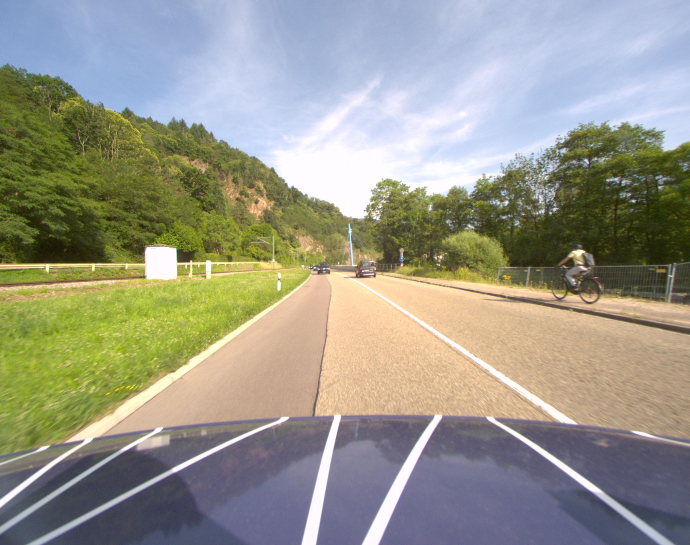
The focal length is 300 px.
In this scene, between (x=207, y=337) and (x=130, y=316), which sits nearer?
(x=207, y=337)

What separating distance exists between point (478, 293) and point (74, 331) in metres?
13.8

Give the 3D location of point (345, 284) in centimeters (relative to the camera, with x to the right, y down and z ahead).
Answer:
(5, 90, 2368)

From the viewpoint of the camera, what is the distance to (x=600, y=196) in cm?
2259

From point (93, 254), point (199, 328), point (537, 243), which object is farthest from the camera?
point (93, 254)

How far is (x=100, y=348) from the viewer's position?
5399 mm

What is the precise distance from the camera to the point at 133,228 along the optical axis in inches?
1446

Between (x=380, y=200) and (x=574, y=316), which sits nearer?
(x=574, y=316)

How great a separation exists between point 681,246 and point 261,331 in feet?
90.5

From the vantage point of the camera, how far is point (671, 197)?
17.5 m

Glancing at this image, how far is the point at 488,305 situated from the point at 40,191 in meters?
29.7

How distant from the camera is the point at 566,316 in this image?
8.35 meters

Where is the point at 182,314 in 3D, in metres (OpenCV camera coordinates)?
(-4.82, 1.23, 8.71)

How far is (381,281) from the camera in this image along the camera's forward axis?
24.4m

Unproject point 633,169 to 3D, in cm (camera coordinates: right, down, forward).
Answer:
(1973, -709, 2069)

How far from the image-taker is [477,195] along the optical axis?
122 ft

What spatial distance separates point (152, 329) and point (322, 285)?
53.3 ft

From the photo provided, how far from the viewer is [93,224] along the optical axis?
93.7ft

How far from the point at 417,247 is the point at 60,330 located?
4858cm

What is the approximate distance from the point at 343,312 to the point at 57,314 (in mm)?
7991

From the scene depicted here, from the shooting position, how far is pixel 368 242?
55475mm

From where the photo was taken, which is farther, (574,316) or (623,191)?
(623,191)

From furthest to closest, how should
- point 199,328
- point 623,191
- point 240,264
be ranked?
point 240,264
point 623,191
point 199,328
